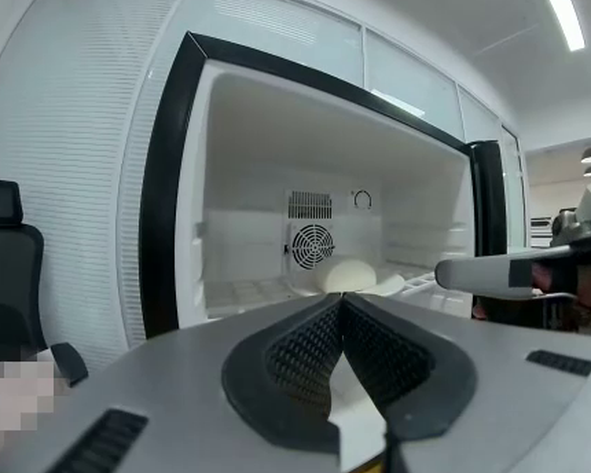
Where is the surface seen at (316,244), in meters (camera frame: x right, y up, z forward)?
(0.037, -0.014, 0.371)

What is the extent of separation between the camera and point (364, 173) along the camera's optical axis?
376 millimetres

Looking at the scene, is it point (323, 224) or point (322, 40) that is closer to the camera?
point (323, 224)

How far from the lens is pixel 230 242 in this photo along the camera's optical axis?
0.324 m

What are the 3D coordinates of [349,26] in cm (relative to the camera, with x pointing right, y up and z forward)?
(26.9, 127.2, 83.8)

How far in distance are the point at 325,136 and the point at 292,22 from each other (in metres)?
1.133

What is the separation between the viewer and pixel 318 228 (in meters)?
0.372

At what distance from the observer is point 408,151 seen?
0.777ft

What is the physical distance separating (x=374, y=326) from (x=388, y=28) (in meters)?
1.810

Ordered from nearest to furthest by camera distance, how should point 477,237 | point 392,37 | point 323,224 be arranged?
point 477,237, point 323,224, point 392,37

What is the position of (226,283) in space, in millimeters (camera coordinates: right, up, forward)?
(-104, -72, 319)

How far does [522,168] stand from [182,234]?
3821 millimetres

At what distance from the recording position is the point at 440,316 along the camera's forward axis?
0.241 ft

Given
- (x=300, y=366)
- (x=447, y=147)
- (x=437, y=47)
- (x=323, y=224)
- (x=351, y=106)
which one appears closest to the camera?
(x=300, y=366)

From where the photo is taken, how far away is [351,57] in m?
0.862

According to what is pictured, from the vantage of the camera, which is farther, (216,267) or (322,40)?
(322,40)

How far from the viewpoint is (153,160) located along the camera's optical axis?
10.7 centimetres

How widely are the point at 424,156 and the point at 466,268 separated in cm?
20.0

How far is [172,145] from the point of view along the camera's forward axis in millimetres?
110

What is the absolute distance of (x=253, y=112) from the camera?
6.49 inches

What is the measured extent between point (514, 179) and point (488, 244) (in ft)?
9.644

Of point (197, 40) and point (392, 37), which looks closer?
point (197, 40)

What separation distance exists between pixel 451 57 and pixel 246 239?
7.901 ft
